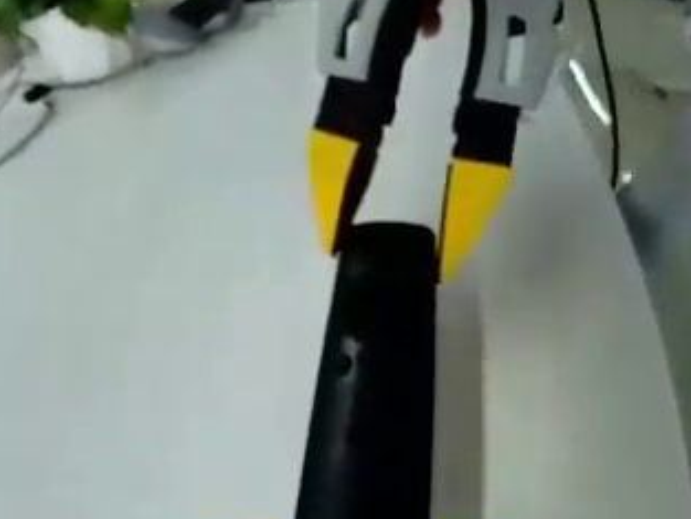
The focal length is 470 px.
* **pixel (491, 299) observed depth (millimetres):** 210
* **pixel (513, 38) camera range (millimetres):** 156
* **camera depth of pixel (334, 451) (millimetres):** 120
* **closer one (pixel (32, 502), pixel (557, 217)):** pixel (32, 502)
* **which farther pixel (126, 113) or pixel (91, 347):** pixel (126, 113)
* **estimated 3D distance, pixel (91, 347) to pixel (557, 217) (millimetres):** 266
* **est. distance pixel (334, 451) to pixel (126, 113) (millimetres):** 433
